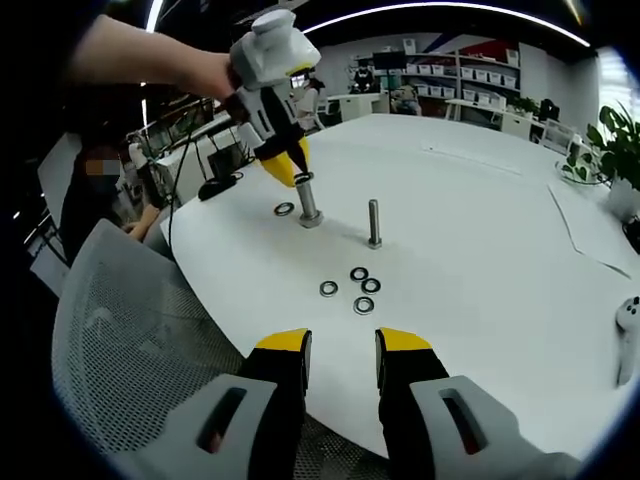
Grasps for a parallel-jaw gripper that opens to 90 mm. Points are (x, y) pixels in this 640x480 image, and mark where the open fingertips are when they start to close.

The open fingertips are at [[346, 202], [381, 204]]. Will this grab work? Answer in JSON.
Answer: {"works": false, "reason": "misses"}

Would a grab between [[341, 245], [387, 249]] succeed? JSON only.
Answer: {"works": false, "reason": "misses"}

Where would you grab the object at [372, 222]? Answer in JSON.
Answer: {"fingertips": [[350, 226], [397, 222]]}

